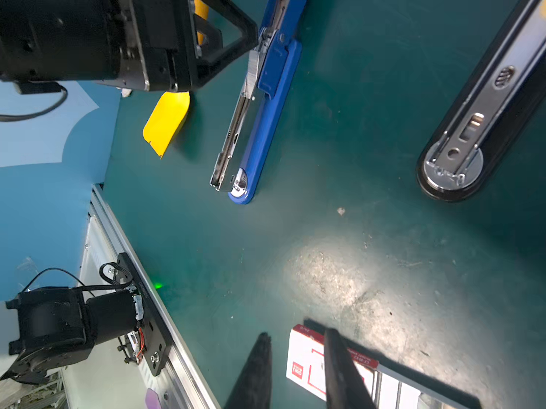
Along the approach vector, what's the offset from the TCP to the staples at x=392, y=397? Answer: 1.2 inches
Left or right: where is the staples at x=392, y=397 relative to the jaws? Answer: right
